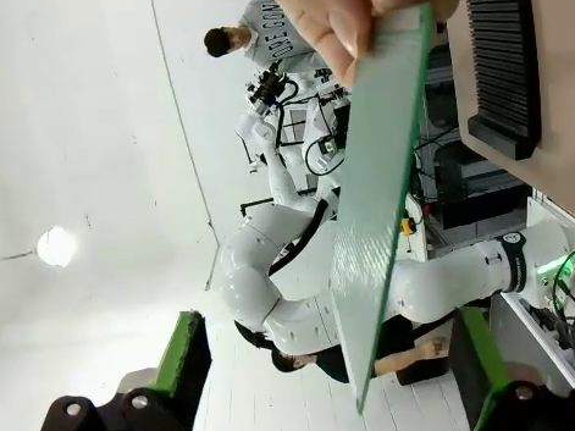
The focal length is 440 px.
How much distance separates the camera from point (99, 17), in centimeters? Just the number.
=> 419.7
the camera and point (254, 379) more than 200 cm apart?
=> yes
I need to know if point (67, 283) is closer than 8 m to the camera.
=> yes
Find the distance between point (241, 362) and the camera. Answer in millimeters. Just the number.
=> 3706
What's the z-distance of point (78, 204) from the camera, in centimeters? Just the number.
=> 512.9
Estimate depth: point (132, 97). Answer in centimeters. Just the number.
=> 463.4
